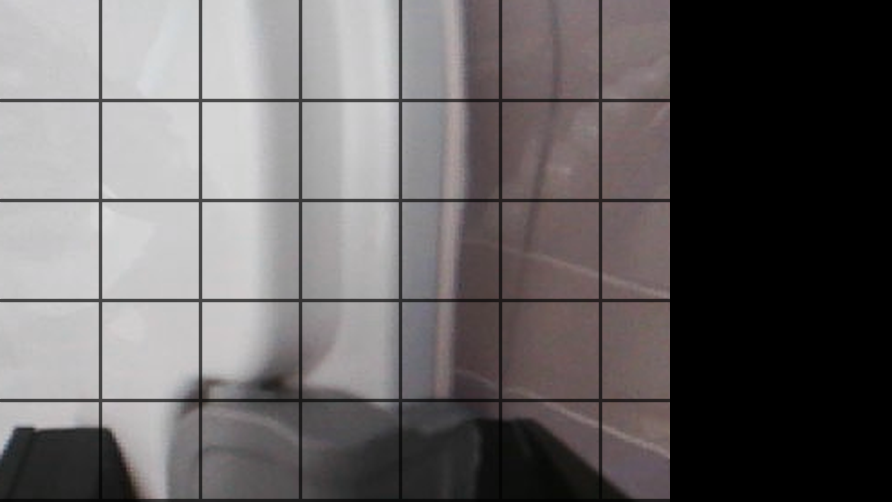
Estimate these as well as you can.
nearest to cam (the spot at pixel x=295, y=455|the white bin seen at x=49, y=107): The spot at pixel x=295, y=455.
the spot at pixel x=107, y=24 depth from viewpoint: 0.10m.
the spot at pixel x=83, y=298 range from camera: 0.12m.
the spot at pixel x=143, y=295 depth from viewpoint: 0.11m.
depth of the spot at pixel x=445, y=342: 0.10m.
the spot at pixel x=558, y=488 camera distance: 0.10m.
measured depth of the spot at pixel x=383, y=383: 0.09m.
